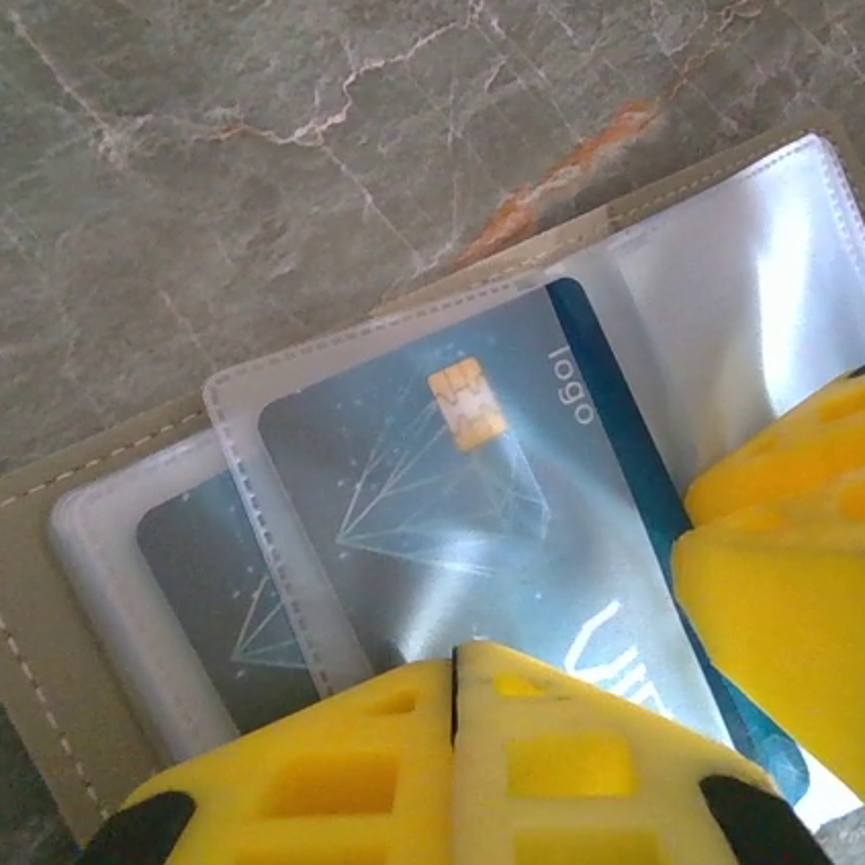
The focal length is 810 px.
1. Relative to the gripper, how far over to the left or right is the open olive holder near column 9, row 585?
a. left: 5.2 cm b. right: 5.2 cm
a
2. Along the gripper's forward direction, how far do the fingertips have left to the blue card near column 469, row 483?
2.1 cm.
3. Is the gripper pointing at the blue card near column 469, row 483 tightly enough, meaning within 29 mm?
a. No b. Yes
b
